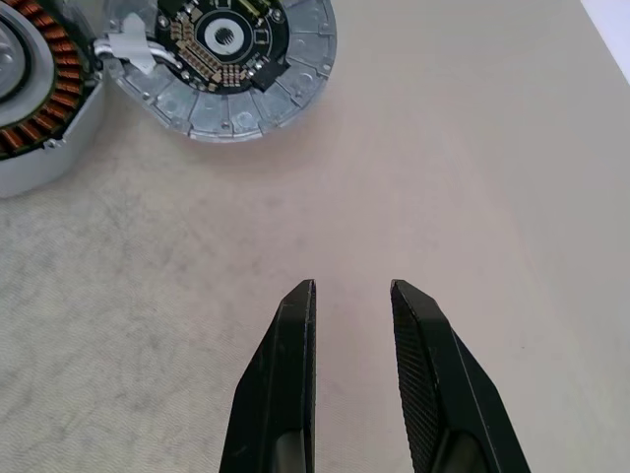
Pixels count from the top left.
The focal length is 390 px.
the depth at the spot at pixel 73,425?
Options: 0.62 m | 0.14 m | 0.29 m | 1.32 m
0.14 m

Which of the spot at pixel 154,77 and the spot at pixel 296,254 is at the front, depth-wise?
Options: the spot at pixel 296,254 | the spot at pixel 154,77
the spot at pixel 154,77

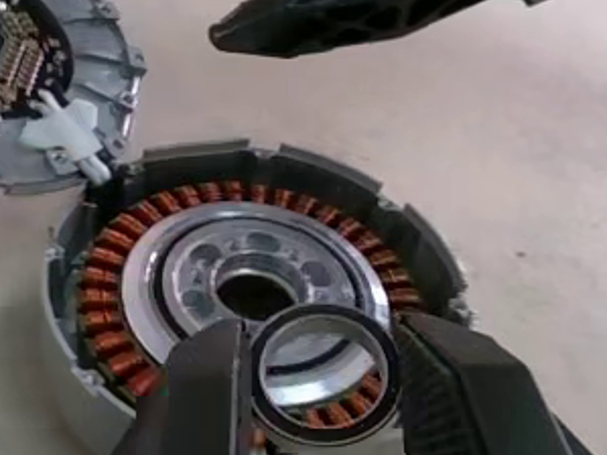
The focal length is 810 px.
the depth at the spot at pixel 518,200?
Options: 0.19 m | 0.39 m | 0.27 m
0.27 m

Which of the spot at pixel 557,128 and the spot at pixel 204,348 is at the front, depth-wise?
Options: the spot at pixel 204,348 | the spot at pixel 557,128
the spot at pixel 204,348

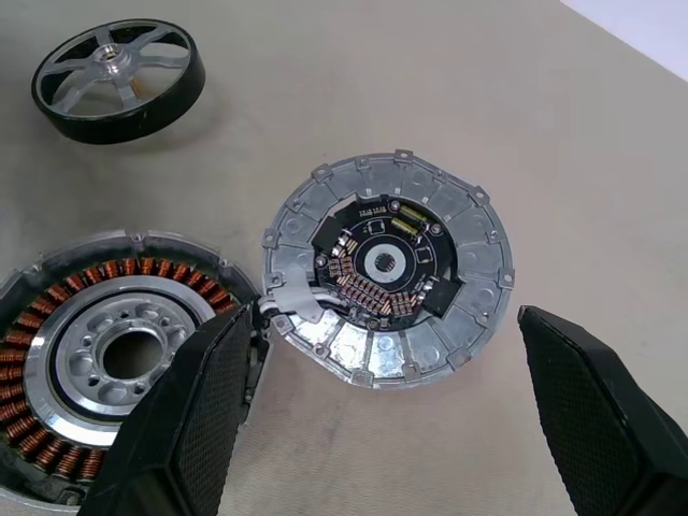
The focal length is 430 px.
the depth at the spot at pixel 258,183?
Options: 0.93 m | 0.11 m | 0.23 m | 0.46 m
0.23 m

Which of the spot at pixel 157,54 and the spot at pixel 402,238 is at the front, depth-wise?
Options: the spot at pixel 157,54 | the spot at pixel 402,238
the spot at pixel 402,238

